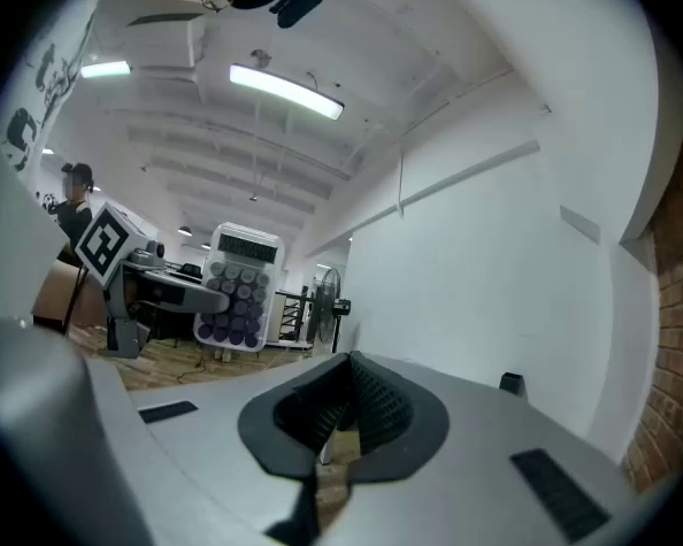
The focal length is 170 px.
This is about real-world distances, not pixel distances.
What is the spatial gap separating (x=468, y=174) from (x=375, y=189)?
1363 millimetres

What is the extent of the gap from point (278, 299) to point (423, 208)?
3007mm

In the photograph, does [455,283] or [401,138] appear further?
[401,138]

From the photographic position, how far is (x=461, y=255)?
3.430ft

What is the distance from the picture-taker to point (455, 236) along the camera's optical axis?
1108 mm

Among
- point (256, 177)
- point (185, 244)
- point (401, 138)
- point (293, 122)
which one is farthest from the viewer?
point (185, 244)

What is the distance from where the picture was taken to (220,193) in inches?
189.16

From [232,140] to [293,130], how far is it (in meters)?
1.551

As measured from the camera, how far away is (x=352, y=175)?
313.6 cm

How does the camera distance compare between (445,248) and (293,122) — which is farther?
(293,122)

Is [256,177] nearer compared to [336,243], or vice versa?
[336,243]

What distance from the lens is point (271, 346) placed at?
3320 millimetres

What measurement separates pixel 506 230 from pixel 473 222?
24.9 centimetres

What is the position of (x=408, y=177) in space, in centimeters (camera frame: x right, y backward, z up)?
(72.0, -163.7, 102.2)

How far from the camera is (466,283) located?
0.980 m

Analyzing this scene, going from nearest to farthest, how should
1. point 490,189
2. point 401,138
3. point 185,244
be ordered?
point 490,189, point 401,138, point 185,244

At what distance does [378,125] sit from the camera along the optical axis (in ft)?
5.667

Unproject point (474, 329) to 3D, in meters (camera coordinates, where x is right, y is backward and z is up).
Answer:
(0.785, -0.860, -0.345)

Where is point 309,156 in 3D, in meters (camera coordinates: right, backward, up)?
(-0.600, -2.811, 2.139)

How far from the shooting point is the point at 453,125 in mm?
1138

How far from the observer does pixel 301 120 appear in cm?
223.3

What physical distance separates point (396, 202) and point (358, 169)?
176.1 cm

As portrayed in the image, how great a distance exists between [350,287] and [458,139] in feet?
6.827
